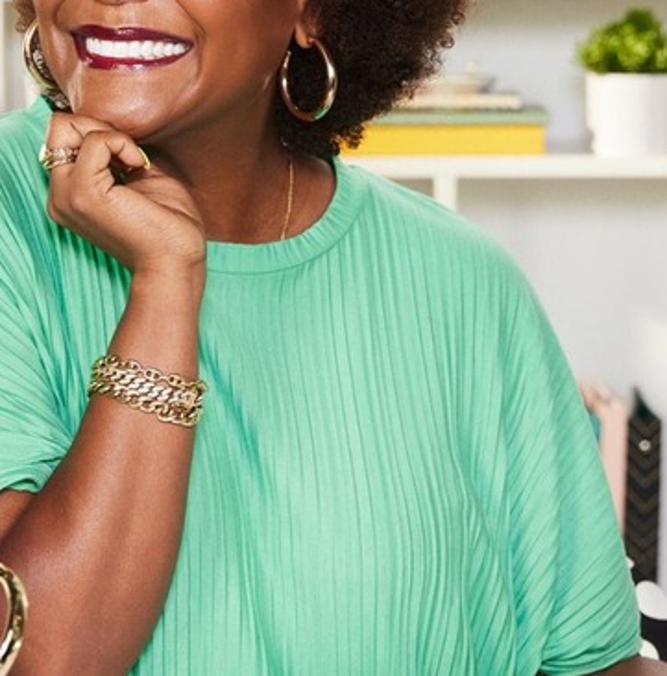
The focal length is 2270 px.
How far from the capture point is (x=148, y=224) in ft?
4.73

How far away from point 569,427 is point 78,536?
1.56 feet

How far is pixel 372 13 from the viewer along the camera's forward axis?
173 cm

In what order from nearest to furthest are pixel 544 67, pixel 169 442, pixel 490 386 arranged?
pixel 169 442 < pixel 490 386 < pixel 544 67

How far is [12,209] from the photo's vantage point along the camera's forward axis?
150 cm

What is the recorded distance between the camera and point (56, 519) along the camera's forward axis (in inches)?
53.2

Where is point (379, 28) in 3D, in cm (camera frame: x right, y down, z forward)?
(4, -24, 175)

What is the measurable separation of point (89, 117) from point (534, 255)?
6.15 ft

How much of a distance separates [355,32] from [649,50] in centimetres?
134

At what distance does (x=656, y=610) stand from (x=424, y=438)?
401mm

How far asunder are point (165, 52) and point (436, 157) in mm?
1534

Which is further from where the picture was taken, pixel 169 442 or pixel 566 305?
pixel 566 305

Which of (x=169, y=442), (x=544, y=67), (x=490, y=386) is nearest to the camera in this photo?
(x=169, y=442)

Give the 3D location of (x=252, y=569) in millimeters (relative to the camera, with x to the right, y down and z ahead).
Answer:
(-53, 152, 1492)

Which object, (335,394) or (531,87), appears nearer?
(335,394)

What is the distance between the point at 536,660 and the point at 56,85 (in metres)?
0.53

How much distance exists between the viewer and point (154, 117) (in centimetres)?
150

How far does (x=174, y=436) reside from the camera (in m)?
1.37

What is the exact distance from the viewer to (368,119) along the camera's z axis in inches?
72.8

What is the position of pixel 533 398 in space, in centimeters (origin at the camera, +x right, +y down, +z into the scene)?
(15, 4, 167)

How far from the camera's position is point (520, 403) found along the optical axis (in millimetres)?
1664

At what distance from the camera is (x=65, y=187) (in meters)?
1.46
